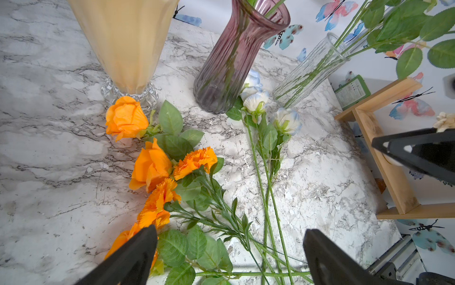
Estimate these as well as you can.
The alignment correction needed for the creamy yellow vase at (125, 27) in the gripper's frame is 4.1 inches left and 4.5 inches up.
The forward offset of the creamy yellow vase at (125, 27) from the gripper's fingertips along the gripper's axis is 5.2 inches.
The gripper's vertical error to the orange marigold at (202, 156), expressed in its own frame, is 1.5 inches down.
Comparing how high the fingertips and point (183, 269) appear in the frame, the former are higher.
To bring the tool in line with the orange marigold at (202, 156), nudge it left.
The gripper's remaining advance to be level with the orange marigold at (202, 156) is 5.8 inches.
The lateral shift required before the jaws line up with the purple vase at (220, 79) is 0.7 inches left.
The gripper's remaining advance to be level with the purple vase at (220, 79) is 10.3 inches.
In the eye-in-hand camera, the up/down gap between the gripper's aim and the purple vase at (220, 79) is 2.2 inches up.
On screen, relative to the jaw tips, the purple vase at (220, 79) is higher.
